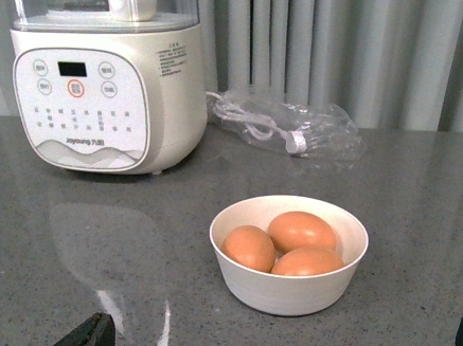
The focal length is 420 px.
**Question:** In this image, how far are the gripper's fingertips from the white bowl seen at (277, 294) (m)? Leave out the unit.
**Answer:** 0.187

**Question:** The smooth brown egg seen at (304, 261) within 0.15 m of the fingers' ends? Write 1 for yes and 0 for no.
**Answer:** 0

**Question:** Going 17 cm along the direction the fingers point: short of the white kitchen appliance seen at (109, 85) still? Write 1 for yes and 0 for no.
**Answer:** 1

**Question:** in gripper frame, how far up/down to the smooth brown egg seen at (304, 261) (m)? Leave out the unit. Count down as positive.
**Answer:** 0.095

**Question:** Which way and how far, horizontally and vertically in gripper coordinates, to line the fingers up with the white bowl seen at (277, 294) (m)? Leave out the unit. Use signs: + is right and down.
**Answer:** [0.014, 0.111]

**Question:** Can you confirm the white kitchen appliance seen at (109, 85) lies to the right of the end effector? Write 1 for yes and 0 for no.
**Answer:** 0

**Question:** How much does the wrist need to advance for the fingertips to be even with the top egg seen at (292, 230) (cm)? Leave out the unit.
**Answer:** 21.9

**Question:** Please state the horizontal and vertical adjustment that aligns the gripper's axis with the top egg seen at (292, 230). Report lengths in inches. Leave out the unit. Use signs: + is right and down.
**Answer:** [1.2, 3.9]

